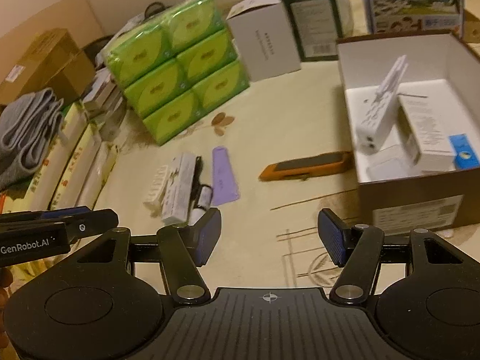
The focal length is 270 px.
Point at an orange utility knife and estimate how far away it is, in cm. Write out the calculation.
Position in the image: (335, 162)
Edges: (259, 175), (352, 159)
Size in the image = √((352 − 259)² + (175 − 159)²) = 94 px
Physical size ≈ 14.6 cm
Distance from the camera = focal length × physical size ÷ size in the image = 270 × 14.6 ÷ 94 = 41.9 cm
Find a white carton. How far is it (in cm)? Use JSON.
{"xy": [259, 23], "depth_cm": 56.9}
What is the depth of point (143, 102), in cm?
52.5
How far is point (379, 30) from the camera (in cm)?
50.2
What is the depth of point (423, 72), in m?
0.476
